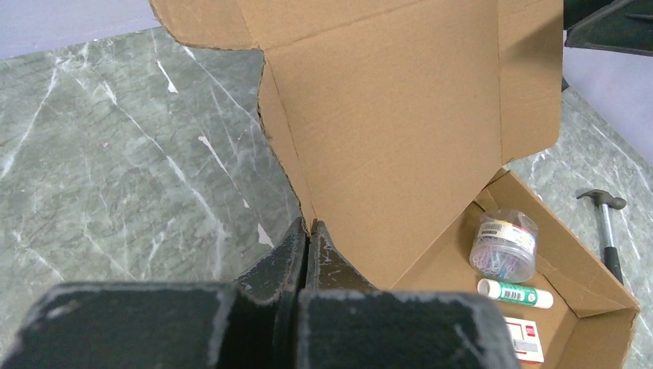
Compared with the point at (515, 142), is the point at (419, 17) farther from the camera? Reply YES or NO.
NO

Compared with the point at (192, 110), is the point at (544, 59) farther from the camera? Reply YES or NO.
NO

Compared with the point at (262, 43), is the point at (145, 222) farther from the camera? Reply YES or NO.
YES

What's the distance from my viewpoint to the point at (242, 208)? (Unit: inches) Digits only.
12.8

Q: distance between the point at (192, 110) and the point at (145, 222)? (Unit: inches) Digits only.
5.1

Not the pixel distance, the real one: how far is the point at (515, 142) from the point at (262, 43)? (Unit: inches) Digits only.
11.5

